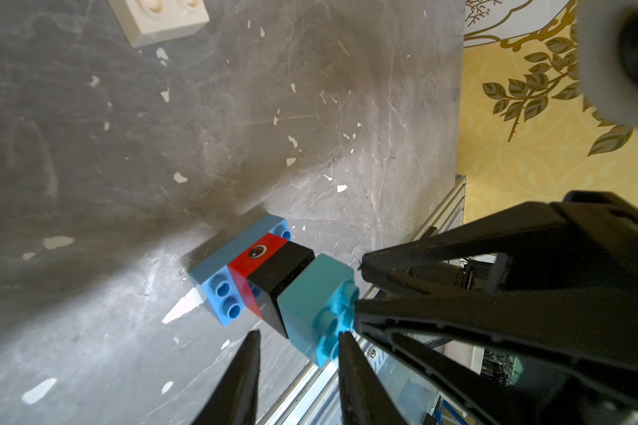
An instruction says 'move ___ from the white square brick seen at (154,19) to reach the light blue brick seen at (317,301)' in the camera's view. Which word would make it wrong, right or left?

left

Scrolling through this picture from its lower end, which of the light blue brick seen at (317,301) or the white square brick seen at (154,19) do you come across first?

the light blue brick

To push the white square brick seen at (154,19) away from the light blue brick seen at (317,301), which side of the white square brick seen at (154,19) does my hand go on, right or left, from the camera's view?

right

